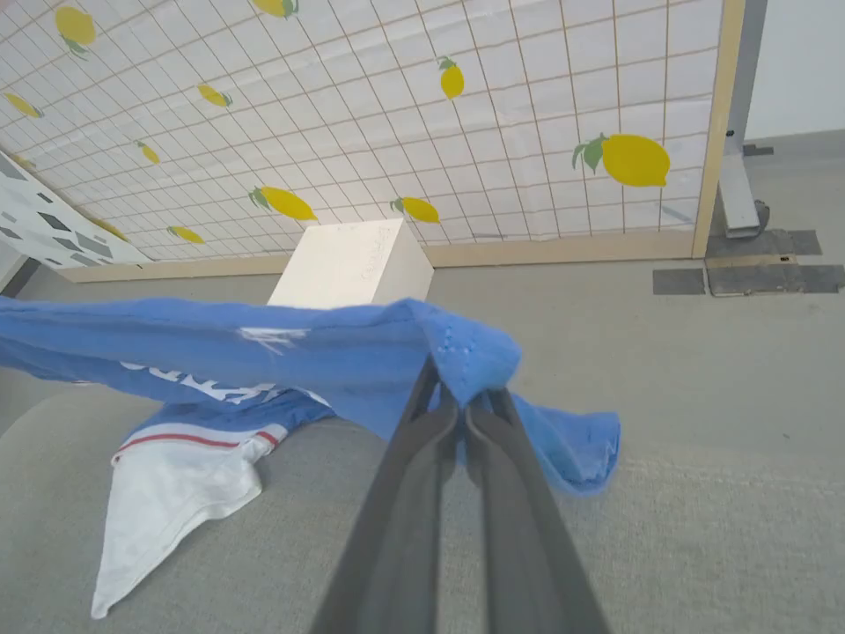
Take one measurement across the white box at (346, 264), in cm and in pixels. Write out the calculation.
Actual size ≈ 26.7 cm
Opposite edges: (284, 270), (427, 257)
Size in the image = √((427 − 284)² + (270 − 257)²) = 144 px
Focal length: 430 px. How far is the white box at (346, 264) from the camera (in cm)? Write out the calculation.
Distance = focal length × actual size / size in the image = 430 × 26.7 / 144 = 79.7 cm
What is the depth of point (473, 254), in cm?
80.3
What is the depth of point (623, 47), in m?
0.457
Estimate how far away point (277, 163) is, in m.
0.724
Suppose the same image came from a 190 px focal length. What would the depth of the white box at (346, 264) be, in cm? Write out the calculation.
Distance = focal length × actual size / size in the image = 190 × 26.7 / 144 = 35.2 cm
